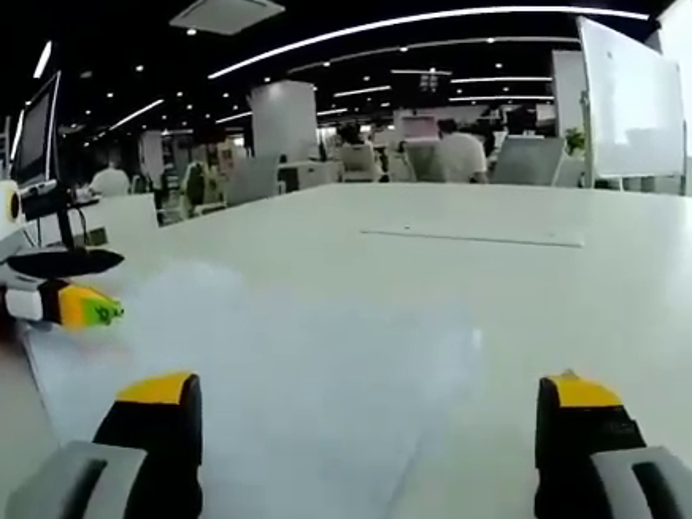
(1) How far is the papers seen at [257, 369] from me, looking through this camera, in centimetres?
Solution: 18.3 centimetres.
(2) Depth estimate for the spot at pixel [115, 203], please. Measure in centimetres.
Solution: 173.1 centimetres.
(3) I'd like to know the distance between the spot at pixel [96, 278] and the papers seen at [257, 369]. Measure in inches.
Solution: 13.2 inches.
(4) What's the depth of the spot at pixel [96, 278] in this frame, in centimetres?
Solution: 35.7 centimetres.
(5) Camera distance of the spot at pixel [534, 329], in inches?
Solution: 7.6 inches.
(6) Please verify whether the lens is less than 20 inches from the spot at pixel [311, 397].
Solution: Yep.
